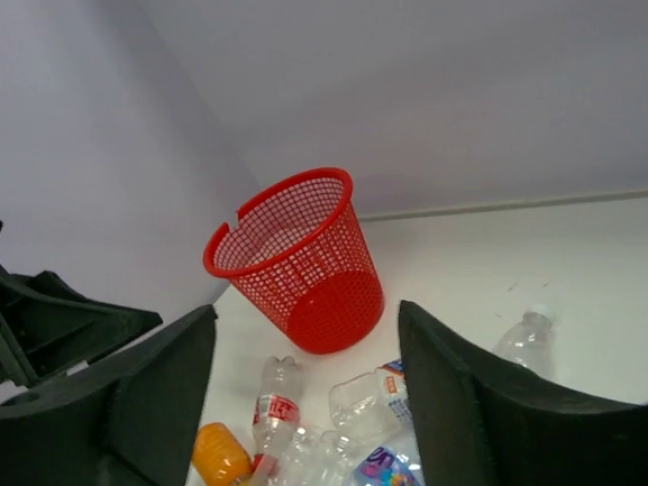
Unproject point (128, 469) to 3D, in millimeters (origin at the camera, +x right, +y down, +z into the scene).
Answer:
(-37, 43, 81)

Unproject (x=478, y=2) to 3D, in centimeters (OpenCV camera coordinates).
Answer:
(21.8, -33.7, 62.6)

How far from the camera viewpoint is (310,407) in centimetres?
61.7

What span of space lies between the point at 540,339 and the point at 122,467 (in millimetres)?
539

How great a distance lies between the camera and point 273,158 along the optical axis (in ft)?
3.545

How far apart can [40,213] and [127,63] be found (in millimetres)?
342

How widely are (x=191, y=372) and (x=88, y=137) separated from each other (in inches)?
33.34

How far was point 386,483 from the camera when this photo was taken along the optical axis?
41.1 centimetres

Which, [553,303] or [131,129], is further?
[131,129]

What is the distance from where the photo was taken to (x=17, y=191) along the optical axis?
741mm

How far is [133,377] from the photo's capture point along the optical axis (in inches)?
3.33

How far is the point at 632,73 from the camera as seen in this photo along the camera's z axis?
588 millimetres

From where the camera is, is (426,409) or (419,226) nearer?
(426,409)

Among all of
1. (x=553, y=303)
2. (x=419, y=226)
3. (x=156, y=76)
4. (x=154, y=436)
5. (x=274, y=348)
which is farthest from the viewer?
(x=156, y=76)

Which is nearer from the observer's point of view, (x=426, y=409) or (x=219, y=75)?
(x=426, y=409)

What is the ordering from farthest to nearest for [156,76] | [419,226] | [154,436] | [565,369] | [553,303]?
[156,76] → [419,226] → [553,303] → [565,369] → [154,436]

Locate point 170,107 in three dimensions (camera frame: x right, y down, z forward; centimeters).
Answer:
(-32.7, -28.9, 94.6)

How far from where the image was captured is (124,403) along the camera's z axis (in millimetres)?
79

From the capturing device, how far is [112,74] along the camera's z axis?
33.89 inches

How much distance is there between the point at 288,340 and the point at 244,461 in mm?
244

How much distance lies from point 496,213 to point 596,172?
0.161 metres

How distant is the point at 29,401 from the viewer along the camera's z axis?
0.072 meters

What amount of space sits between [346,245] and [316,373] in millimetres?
211
